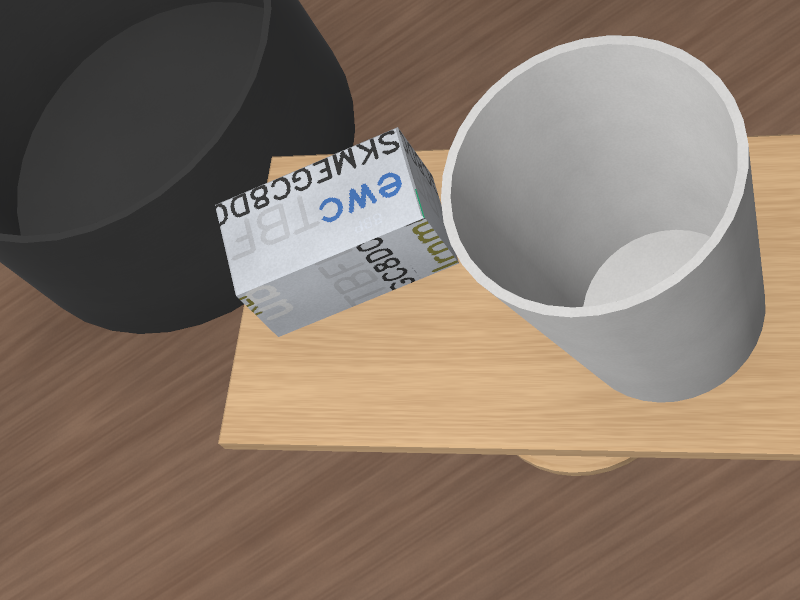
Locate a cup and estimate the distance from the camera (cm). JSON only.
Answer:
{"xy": [615, 212], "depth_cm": 63.1}

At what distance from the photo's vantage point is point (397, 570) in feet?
2.360

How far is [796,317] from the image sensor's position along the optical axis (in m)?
0.617

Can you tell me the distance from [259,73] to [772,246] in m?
0.210

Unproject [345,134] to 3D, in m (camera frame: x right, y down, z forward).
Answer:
(-0.023, -0.070, 0.799)

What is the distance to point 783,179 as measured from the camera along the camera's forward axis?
2.097 ft

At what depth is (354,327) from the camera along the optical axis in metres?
0.674

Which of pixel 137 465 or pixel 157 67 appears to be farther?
pixel 157 67

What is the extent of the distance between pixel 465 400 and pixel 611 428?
0.053 m

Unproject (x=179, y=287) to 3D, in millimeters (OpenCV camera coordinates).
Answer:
(-89, -5, 766)

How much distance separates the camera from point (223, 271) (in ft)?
2.519

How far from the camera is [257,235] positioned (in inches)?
25.89

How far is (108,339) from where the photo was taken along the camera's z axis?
2.658 ft

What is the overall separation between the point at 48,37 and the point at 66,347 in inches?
5.66

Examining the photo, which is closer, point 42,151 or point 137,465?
point 137,465

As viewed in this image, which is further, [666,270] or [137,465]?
[137,465]

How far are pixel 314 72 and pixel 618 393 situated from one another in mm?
215

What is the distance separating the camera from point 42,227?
2.765ft
